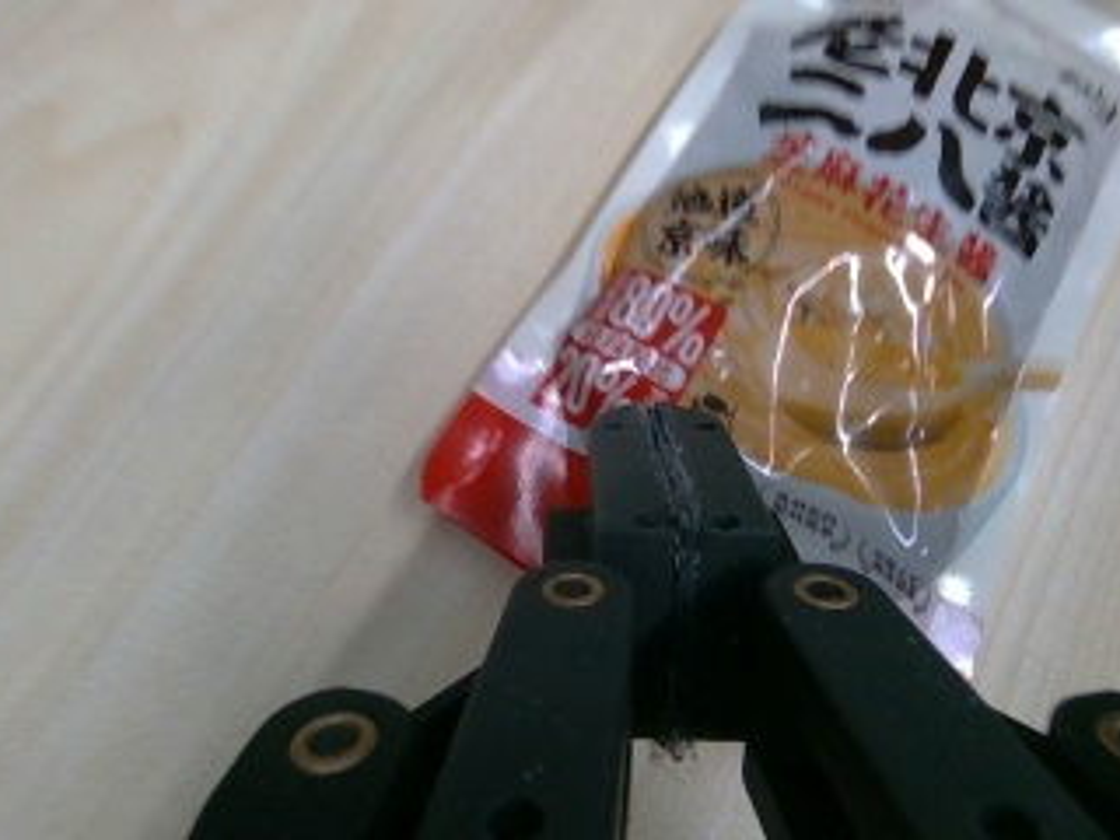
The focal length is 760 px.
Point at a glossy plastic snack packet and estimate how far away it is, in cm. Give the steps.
Pixel: (827, 274)
Edges: (600, 210), (1056, 381)
Size in the image = √((1056 - 600)² + (381 - 210)²) = 487 px
Physical size ≈ 9.3 cm
Distance = focal length · physical size / size in the image = 760 · 9.3 / 487 = 14.5 cm
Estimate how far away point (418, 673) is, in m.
0.120
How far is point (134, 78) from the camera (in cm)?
14.5
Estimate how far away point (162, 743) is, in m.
0.114
